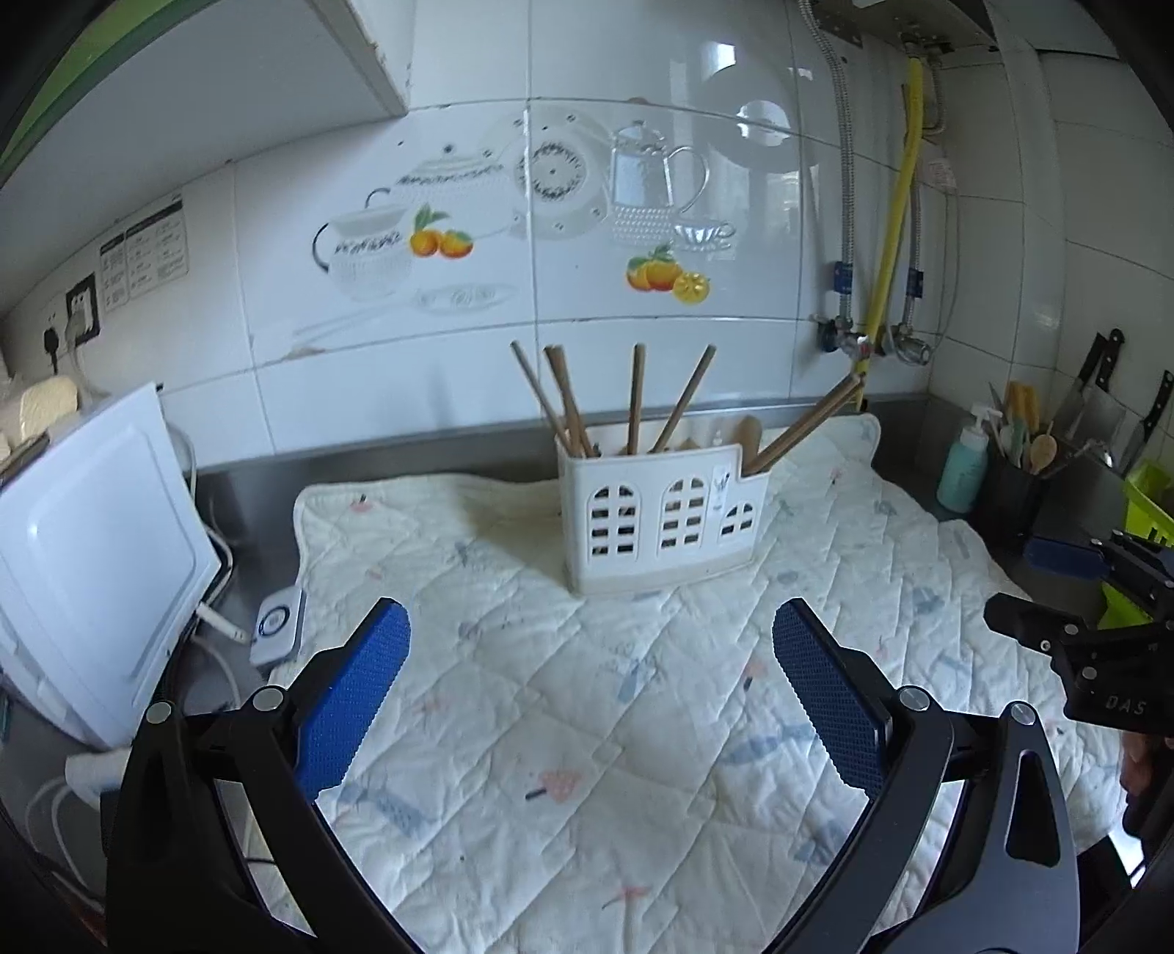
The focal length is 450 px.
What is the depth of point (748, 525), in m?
0.422
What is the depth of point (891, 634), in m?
0.333
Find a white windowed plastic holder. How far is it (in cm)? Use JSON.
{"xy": [646, 521], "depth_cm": 38.1}
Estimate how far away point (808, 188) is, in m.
0.440
